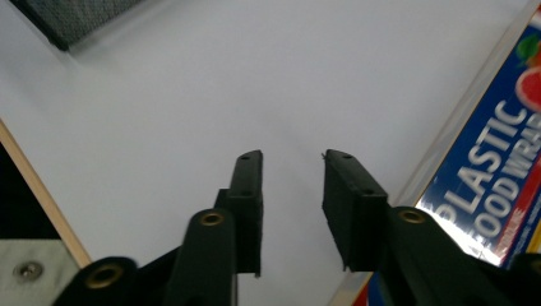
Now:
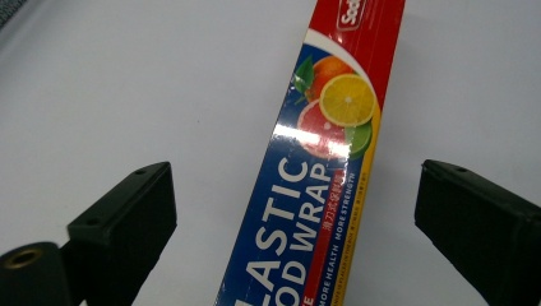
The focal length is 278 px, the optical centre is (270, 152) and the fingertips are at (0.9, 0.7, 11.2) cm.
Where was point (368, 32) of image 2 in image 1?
out of view
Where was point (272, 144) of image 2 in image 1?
[492, 88]
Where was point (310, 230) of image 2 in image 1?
[526, 160]
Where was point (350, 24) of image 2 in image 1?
out of view
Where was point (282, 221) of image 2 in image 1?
[497, 147]
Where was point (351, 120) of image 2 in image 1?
out of view
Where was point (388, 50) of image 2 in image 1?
out of view
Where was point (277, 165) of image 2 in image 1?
[496, 104]
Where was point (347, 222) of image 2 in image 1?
out of view
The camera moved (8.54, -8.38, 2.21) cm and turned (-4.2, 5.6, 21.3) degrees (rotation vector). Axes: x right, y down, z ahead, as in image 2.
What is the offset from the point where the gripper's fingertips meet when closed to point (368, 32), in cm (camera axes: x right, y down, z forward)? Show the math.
Same point in image 1: out of view, so can't triangulate
Depth by eye ≈ 15.6 cm
Right of the camera = (x - centre x) * depth / focal length = (368 - 270) * 15.6 / 278 = 5.5 cm
Down from the camera = (y - centre y) * depth / focal length = (32 - 152) * 15.6 / 278 = -6.7 cm
From the fingertips = (right, down, depth) - fingertips = (5.5, -6.7, 15.6) - (0.9, 0.7, 11.2) = (4.6, -7.4, 4.4) cm
Between the fingers? no
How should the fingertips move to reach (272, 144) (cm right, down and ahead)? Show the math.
Same point in image 1: (492, 88)
Lens distortion: small
Without the rotation = (492, 88) rotated by (4.2, -5.6, -21.3) degrees = (417, 2)
Parallax in x = 417 - 272 = 145 px
Pixels from centre = 417 - 270 = 147 px
Depth = (focal length * move right - pixels from centre * move ahead) / parallax = (278 * 8.54 - 147 * 2.21) / 145 = (2374.12 - 324.87) / 145 = 2049.25 / 145 = 14.1 cm
Right of the camera = (x - centre x) * depth / focal length = (272 - 270) * 14.1 / 278 = 0.1 cm
Down from the camera = (y - centre y) * depth / focal length = (144 - 152) * 14.1 / 278 = -0.4 cm
From the fingertips = (right, down, depth) - fingertips = (0.1, -0.4, 14.1) - (0.9, 0.7, 11.2) = (-0.8, -1.1, 2.9) cm
Between the fingers? no
